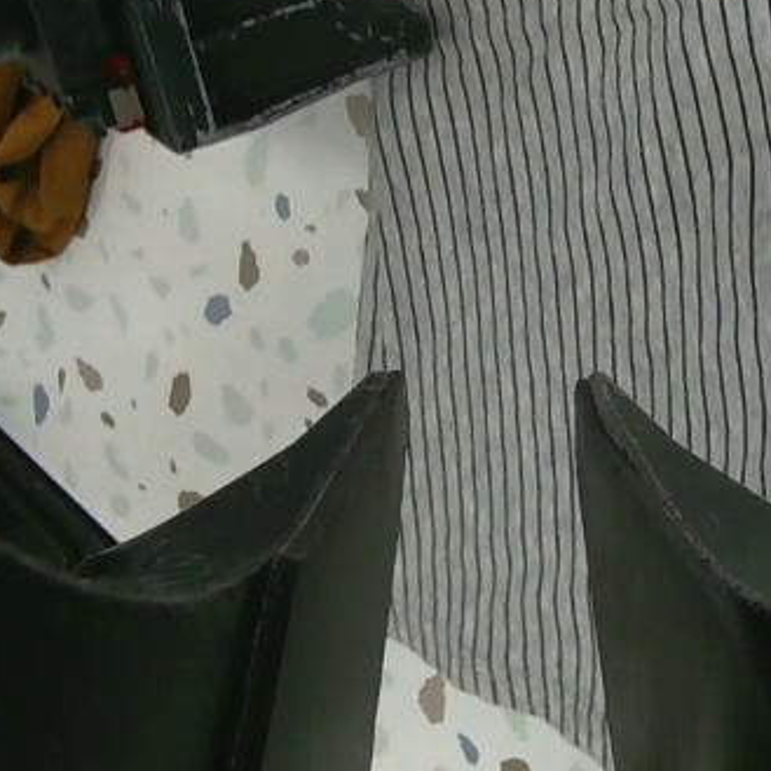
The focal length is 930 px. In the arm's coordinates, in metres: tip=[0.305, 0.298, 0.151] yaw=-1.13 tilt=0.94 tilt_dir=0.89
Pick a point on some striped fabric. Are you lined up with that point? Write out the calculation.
Striped fabric: at (619, 183)
Where the gripper would land if it went straight down: (733, 317)
Offset right in the picture ≈ -0.034 m
Offset up in the picture ≈ 0.039 m
Picture right, in the arm's axes = (cos(yaw), sin(yaw)) = (cos(-1.13), sin(-1.13)) = (0.427, -0.904)
Picture up, in the arm's axes = (-sin(yaw), cos(yaw)) = (0.904, 0.427)
Move = offset right × picture right + offset up × picture up = -0.034 × (0.427, -0.904) + 0.039 × (0.904, 0.427) = (0.021, 0.047) m
Target = tip + move = (0.305, 0.298) + (0.021, 0.047) = (0.326, 0.345) m
Distance to move = √(0.021² + 0.047²) = 0.051 m
Lined up (within 0.02 m)? 0.051 ≥ 0.02, so no
